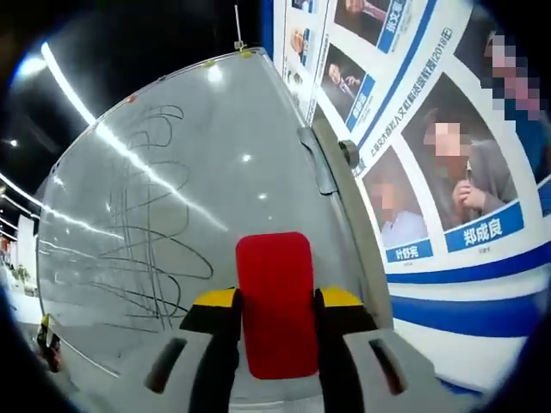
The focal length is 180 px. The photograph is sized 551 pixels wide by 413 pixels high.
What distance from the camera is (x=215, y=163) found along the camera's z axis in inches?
7.49

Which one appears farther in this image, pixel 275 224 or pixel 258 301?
pixel 275 224

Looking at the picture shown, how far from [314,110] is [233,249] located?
637 millimetres

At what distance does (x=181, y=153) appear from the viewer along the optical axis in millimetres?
198

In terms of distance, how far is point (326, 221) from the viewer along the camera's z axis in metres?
0.166

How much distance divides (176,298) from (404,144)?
0.404m

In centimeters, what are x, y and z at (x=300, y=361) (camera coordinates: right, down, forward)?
(1.5, 9.6, 8.3)

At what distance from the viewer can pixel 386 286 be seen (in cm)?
13.5

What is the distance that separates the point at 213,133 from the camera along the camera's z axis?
206mm

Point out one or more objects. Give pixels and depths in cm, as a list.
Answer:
- red eraser (275, 300): 9.9 cm
- whiteboard (259, 146): 19.6 cm

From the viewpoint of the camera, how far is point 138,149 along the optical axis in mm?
207

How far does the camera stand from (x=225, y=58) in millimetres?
288

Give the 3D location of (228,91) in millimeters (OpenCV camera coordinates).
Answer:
(-77, -188, 237)

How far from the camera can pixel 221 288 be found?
14.8 cm

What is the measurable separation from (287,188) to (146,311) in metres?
0.208

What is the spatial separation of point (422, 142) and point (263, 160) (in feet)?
0.843

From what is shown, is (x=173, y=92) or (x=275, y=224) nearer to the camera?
(x=275, y=224)

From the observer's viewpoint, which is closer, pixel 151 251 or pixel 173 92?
pixel 151 251
